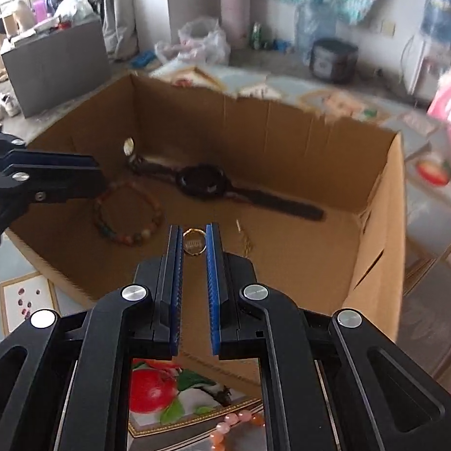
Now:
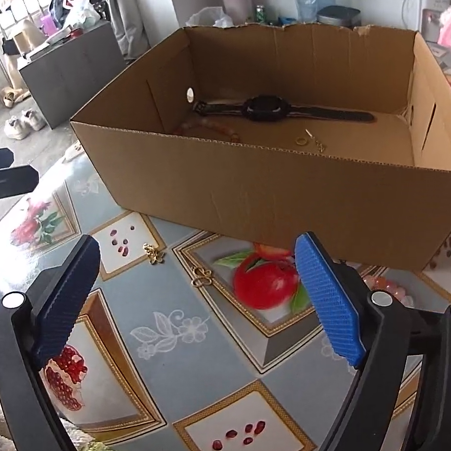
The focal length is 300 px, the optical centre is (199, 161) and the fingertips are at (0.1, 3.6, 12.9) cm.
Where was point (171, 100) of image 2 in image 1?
[106, 149]
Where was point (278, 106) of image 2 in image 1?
[215, 184]
